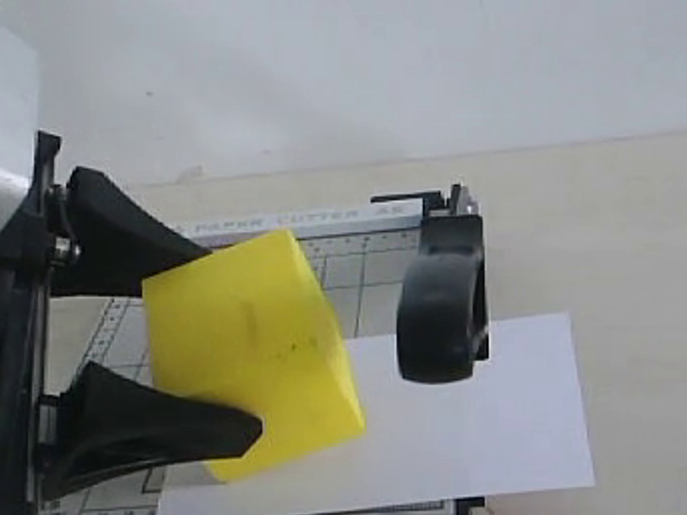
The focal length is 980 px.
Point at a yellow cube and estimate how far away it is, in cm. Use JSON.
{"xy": [243, 325], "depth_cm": 35.0}
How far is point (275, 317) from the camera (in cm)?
35.1
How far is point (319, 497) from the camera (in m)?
0.366
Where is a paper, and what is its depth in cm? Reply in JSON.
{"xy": [501, 431], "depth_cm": 37.4}
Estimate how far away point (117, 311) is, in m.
0.496
